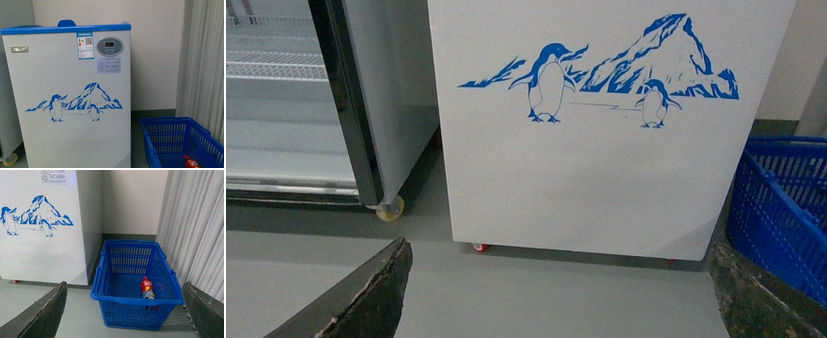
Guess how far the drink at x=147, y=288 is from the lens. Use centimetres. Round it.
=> About 72 cm
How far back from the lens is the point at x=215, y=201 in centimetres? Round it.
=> About 48 cm
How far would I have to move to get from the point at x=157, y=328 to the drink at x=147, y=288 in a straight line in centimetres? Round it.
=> About 19 cm
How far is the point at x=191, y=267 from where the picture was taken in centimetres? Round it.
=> About 66 cm
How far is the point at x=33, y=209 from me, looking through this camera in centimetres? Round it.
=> About 55 cm
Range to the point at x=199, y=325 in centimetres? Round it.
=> About 8 cm
